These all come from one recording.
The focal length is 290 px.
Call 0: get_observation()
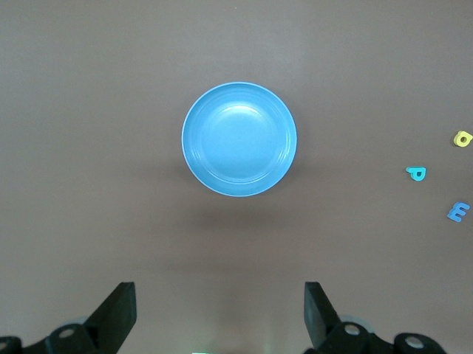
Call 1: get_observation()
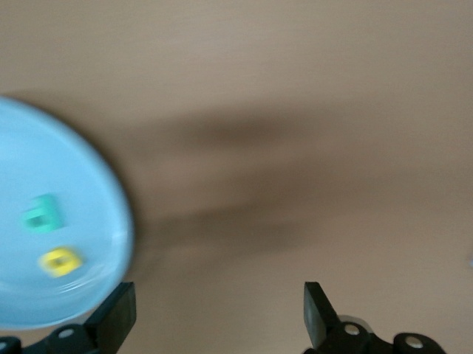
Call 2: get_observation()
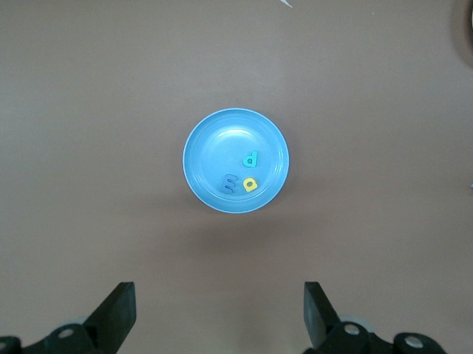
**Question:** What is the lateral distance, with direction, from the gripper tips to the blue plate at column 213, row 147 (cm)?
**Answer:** About 3.8 centimetres to the left.

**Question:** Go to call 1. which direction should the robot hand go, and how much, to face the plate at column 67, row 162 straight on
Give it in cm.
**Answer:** Adjust 12.5 centimetres to the left and 7.1 centimetres up.

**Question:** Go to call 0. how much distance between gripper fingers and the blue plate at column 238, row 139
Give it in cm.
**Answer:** Something like 37.2 centimetres.

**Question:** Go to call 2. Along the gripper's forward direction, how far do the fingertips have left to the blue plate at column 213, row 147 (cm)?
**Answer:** Roughly 39.5 centimetres.

